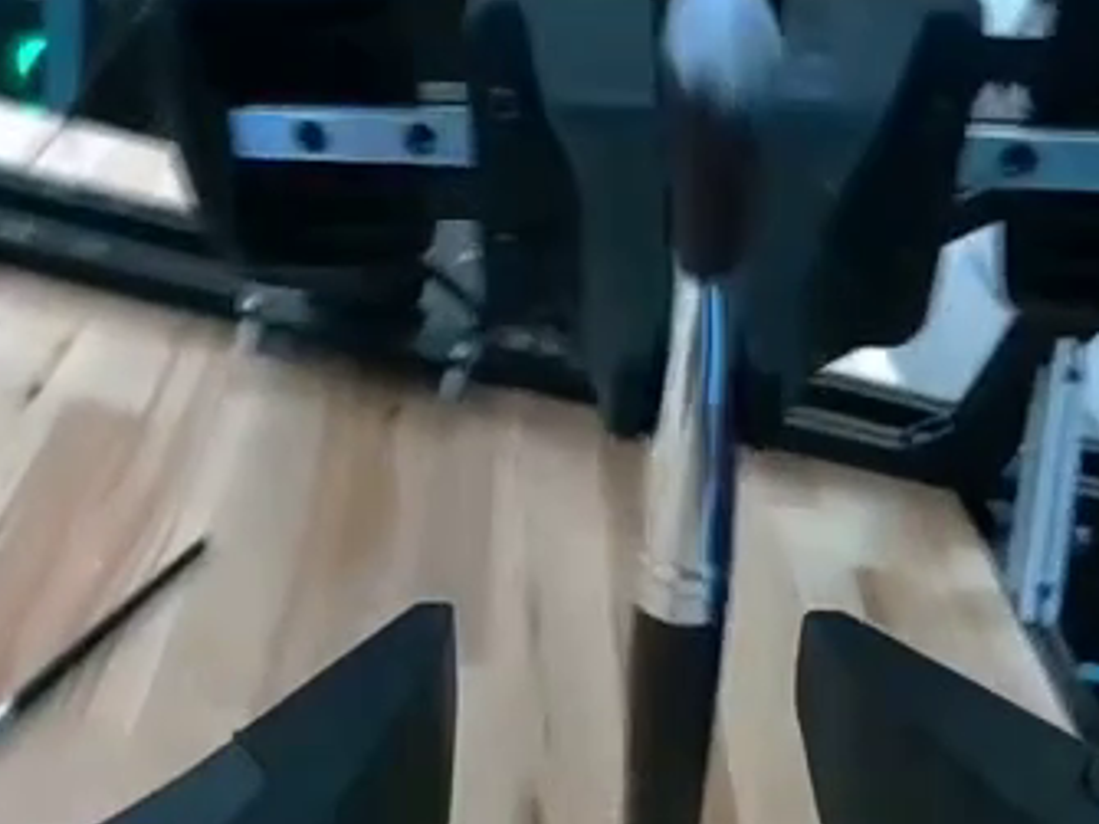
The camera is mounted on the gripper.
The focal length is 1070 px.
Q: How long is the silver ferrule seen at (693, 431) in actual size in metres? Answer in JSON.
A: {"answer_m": 0.042}
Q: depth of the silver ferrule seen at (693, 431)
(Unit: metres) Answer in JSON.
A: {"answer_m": 0.123}
